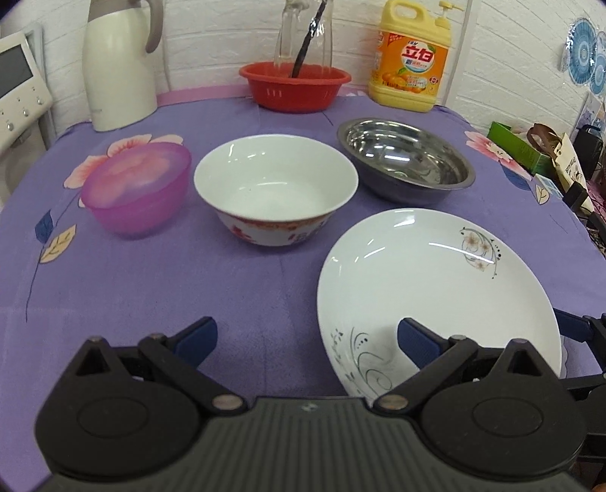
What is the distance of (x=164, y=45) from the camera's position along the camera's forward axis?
1.231ft

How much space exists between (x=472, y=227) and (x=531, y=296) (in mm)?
75

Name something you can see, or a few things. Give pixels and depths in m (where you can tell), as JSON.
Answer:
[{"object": "steel bowl", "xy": [405, 161], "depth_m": 0.287}, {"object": "red-patterned bowl", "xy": [277, 197], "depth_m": 0.228}, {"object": "pink bowl", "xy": [138, 193]}]

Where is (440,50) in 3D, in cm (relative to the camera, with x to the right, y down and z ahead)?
(24.6, -38.8, 40.1)

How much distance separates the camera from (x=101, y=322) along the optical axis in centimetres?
14.5

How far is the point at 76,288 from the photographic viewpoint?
0.513 feet

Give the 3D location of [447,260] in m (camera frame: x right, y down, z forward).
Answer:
(0.105, 0.007, 0.203)

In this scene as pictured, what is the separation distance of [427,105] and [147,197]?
0.544 meters

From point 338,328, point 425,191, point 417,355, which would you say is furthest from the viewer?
point 425,191

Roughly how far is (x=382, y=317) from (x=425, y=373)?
99mm

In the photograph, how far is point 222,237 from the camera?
0.685ft

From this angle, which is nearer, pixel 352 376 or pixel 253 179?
pixel 352 376

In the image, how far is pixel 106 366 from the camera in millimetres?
66

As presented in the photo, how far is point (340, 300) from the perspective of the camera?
15.6cm

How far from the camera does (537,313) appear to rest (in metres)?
0.158

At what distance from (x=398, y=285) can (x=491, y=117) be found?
0.818m

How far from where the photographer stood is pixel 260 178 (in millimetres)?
230

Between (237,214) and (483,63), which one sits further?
(483,63)
